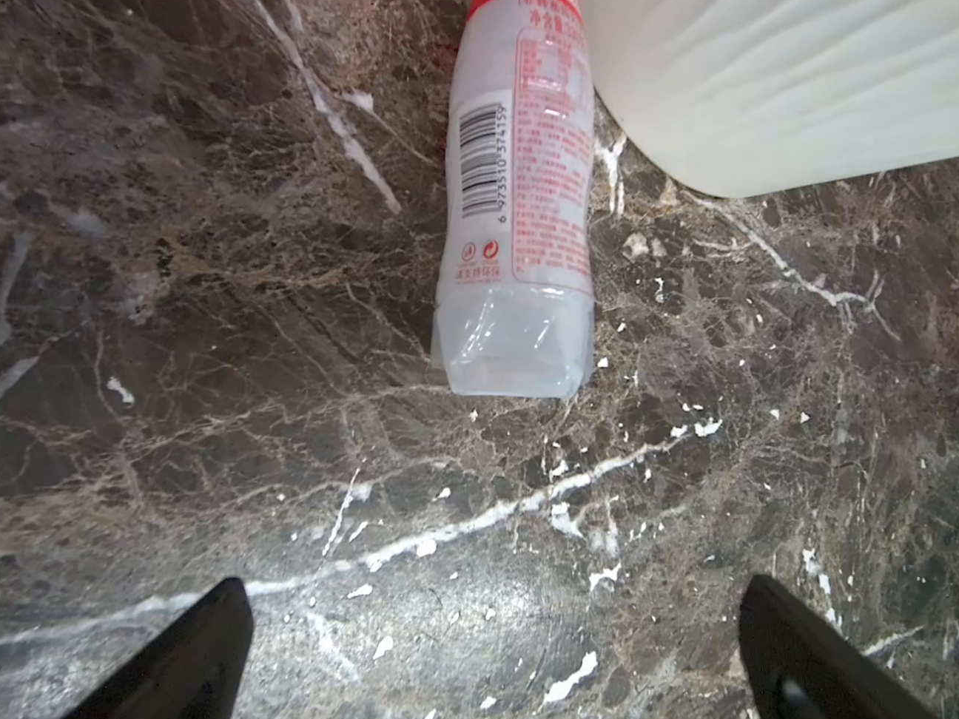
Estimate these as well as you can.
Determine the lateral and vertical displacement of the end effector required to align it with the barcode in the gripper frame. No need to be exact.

Left 0 cm; up 7 cm.

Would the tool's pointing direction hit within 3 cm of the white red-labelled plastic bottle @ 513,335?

Yes.

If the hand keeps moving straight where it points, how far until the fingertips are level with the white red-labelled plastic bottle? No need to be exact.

7 cm.

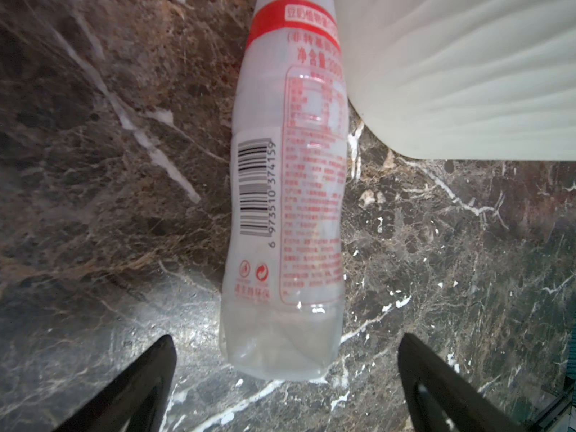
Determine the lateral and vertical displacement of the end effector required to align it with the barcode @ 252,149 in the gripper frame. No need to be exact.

Left 1 cm; up 6 cm.

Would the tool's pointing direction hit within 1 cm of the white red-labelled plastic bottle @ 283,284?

No.

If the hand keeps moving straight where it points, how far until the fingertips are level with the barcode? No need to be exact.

3 cm.

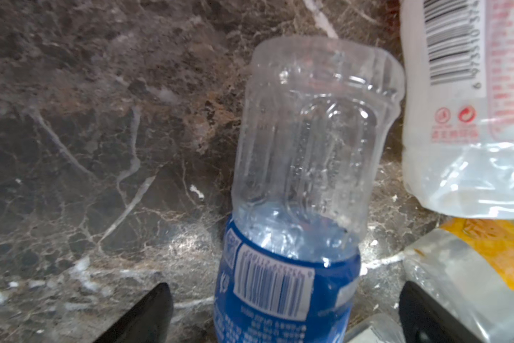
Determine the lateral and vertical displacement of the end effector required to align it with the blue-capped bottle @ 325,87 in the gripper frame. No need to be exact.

Right 1 cm; up 7 cm.

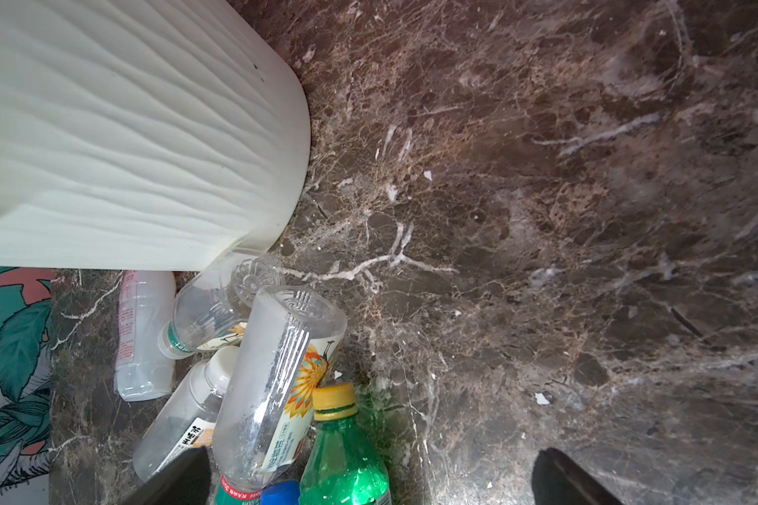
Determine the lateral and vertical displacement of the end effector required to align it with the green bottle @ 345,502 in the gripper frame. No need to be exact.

Left 1 cm; down 11 cm.

